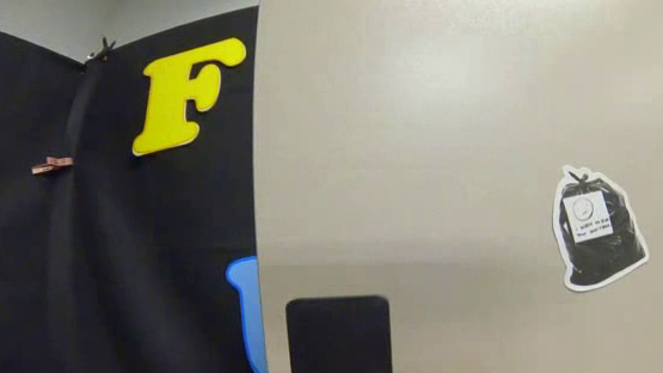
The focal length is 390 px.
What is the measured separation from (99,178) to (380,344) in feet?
2.867

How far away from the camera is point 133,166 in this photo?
806mm

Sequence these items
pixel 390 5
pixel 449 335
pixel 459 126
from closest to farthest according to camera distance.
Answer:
pixel 449 335 < pixel 459 126 < pixel 390 5

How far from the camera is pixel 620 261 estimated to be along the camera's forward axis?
12.9 centimetres

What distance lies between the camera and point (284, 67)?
0.607ft

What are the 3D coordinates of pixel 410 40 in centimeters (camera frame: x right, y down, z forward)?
(3.7, -8.6, 17.9)

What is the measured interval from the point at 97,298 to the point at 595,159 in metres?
0.839

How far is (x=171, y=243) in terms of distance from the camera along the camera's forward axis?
72.8 centimetres

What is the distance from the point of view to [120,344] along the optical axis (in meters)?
0.641

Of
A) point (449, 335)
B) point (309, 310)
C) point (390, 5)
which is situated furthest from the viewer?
point (390, 5)

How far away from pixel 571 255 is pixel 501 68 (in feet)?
0.334

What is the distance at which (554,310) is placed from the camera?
0.420 feet

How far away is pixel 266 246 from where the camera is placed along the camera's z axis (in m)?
0.156

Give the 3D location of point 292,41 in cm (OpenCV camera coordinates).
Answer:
(-2.1, -8.9, 19.0)

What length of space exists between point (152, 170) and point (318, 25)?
0.718 m

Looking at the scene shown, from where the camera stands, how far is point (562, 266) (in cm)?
13.3

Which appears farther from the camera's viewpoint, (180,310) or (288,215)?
(180,310)

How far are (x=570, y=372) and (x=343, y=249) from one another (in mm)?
114

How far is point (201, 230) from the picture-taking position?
2.378 feet

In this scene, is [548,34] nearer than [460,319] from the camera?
No

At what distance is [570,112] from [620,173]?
0.126 ft

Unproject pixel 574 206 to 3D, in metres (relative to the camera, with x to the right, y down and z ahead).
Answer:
(0.102, 0.003, 0.140)

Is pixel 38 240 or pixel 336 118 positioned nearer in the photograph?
pixel 336 118
